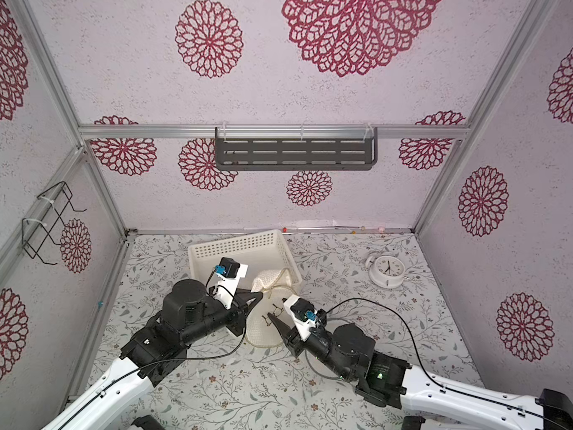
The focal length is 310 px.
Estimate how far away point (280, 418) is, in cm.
80.9
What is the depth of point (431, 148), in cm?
103.3
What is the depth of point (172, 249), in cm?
117.8
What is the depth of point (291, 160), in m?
0.95
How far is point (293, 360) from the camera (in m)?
0.90
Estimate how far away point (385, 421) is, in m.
0.81
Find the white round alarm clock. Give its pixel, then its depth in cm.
(386, 271), 105.9 cm
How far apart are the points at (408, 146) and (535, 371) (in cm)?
71.9
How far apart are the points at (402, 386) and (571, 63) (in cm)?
78.4
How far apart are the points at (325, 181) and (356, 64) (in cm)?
38.5
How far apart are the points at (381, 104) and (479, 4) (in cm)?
28.0
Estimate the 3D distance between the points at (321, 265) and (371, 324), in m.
0.27
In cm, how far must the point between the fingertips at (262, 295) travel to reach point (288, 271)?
9.4
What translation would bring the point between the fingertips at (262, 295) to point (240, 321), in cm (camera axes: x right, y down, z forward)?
-4.2, 4.0, -9.1
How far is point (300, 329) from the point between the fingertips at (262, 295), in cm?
12.5
